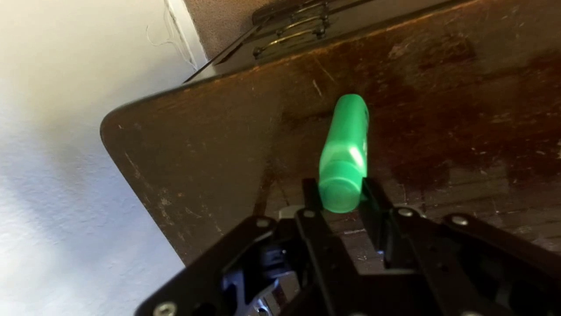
Q1. What is the distance between the camera and the wooden dresser near (197, 153) (cm)?
A1. 28.4 centimetres.

Q2. Is the point at (452, 75) more in the foreground than the point at (23, 110)? Reply YES or NO.
A2. YES.

Q3. What's the length of the vector from the point at (500, 19) to the wooden dresser near (197, 153) (cm)?
A3. 24.1 centimetres.

